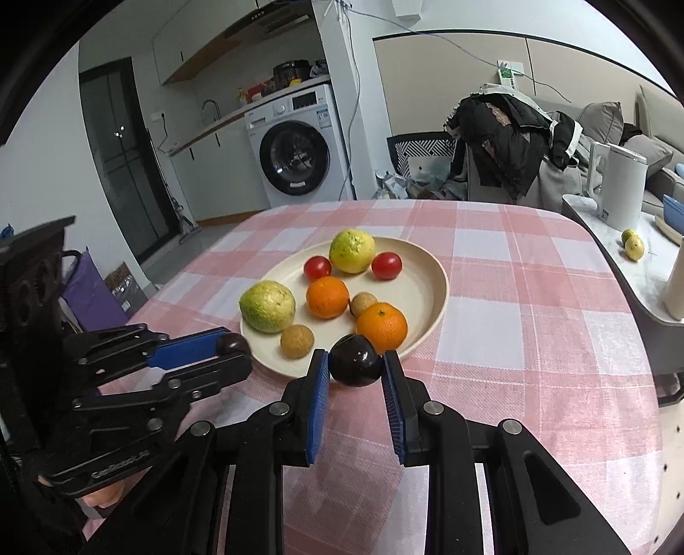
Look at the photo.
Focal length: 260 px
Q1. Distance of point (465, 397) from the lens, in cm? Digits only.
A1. 17.5

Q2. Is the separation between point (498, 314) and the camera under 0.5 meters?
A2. Yes

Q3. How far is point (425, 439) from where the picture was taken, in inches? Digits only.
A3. 2.8

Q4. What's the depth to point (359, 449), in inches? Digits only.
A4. 6.3

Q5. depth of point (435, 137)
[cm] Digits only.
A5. 161.3

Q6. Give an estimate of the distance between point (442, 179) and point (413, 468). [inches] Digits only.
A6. 76.8

